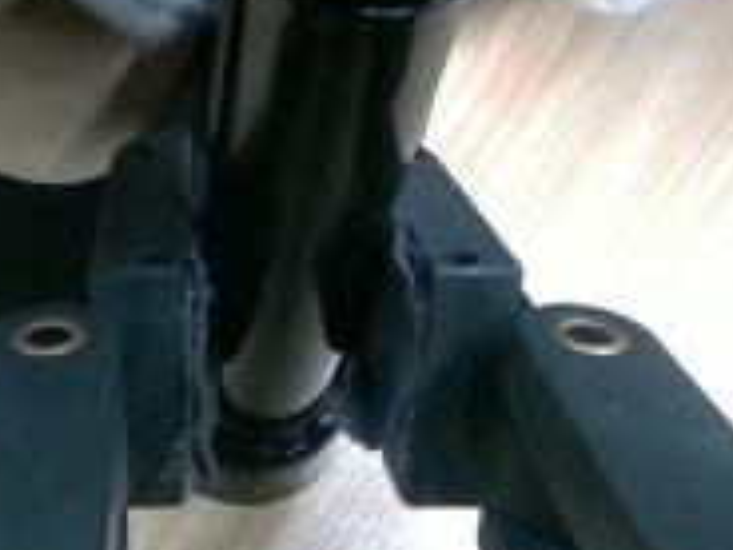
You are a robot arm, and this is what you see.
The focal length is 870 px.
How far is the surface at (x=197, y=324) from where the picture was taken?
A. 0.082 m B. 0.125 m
A

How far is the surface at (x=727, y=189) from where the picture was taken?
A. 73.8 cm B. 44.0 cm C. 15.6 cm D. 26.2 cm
C

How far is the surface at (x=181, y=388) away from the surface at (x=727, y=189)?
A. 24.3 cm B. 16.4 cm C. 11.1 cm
C

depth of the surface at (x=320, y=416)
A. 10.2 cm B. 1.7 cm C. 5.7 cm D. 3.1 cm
A

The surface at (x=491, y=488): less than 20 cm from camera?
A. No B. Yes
B

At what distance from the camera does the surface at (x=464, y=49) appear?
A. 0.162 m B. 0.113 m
A

